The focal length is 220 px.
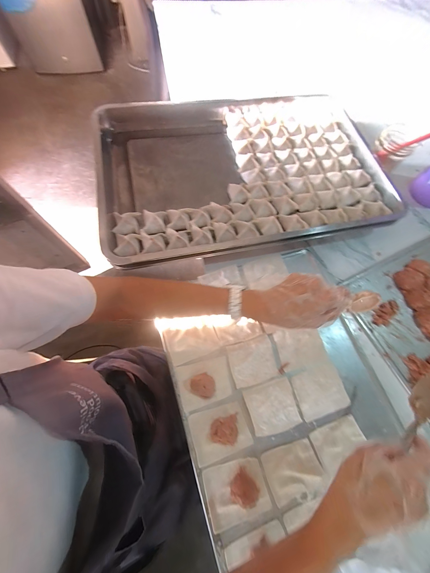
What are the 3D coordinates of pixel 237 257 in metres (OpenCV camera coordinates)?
(0.047, -0.060, 0.460)

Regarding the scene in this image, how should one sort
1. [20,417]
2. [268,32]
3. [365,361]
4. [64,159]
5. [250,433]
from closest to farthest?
[20,417] < [250,433] < [365,361] < [268,32] < [64,159]

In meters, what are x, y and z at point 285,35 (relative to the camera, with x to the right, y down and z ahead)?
(0.290, -1.038, 0.917)

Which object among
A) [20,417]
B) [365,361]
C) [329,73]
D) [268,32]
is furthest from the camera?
[329,73]

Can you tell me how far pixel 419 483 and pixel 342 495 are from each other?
7.7cm

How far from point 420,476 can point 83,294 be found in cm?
39.4

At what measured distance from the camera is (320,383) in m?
0.373

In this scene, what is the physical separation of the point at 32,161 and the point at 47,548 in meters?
1.901

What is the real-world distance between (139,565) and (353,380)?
0.465 meters

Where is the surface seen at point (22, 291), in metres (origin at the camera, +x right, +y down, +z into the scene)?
(-0.170, 0.005, 0.196)

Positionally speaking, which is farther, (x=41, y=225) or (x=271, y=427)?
(x=41, y=225)

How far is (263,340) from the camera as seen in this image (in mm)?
397

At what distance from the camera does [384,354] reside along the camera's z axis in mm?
401

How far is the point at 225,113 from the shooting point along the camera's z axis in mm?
541

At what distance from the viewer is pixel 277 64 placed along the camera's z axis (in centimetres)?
102.5

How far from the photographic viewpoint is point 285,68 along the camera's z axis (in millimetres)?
1037

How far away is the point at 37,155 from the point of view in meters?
1.416

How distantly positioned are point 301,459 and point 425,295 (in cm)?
37.3

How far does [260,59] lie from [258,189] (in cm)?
100.6

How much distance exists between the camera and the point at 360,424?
1.166 feet

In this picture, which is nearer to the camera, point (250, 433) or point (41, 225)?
point (250, 433)

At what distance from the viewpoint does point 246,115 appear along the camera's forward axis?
1.796ft

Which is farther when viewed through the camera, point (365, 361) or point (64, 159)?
point (64, 159)
